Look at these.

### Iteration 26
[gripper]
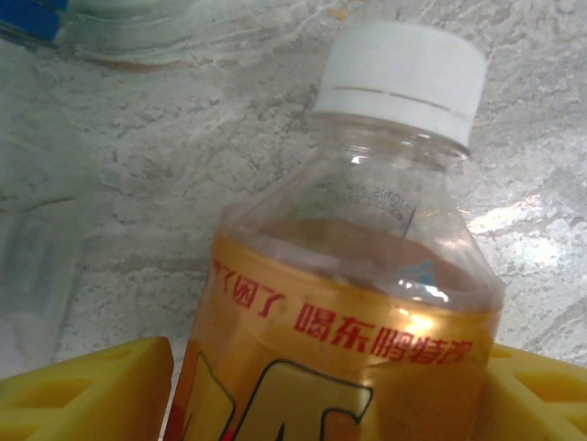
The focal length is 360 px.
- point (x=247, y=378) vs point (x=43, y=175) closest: Point (x=247, y=378)
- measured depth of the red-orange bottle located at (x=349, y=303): 0.059 meters
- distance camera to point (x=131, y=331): 0.113 meters
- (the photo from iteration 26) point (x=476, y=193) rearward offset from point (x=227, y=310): 0.035 meters

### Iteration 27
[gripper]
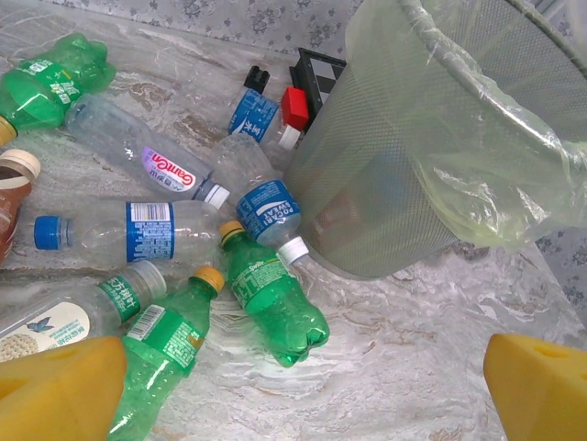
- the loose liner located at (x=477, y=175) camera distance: 0.254 meters

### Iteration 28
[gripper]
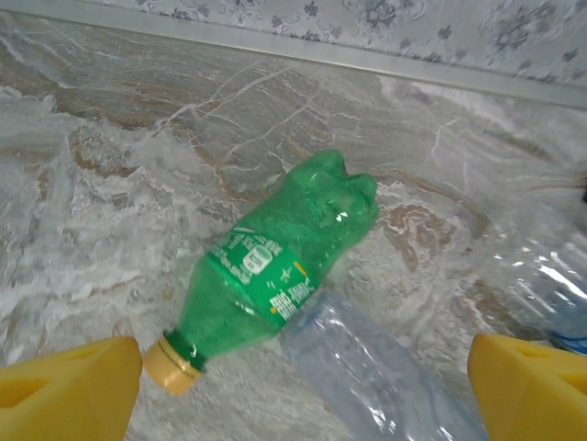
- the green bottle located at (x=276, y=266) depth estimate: 0.183 meters
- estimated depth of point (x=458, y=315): 0.250 meters
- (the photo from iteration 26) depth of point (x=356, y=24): 0.093 meters
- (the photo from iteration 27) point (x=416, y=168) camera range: 0.284 meters
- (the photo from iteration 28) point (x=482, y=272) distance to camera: 0.262 meters
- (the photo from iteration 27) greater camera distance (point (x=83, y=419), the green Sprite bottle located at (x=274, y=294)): The green Sprite bottle located at (x=274, y=294)
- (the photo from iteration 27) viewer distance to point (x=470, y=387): 0.458 meters
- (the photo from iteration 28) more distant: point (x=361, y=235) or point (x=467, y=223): Point (x=467, y=223)
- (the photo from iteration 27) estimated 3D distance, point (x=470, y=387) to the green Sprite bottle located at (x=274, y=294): 0.305 meters
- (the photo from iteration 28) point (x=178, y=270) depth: 0.237 meters
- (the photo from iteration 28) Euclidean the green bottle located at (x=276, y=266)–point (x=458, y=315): 0.147 meters
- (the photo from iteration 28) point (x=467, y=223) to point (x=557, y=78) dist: 0.191 meters
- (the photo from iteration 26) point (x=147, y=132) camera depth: 0.100 meters
